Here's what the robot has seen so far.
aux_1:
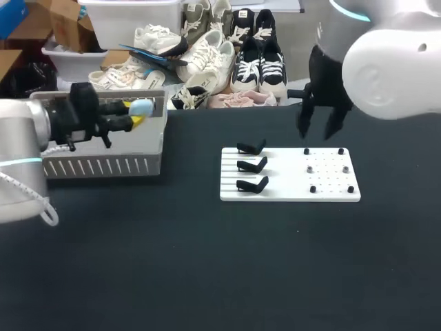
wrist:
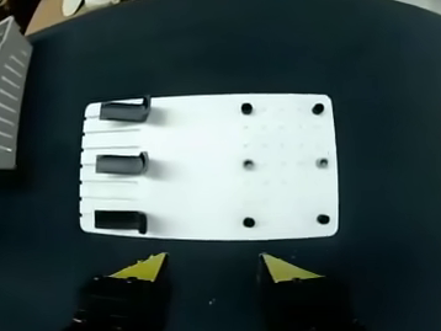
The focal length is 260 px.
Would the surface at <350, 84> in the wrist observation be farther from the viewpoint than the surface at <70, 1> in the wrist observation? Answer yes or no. no
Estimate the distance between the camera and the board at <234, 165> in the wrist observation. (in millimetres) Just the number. 274
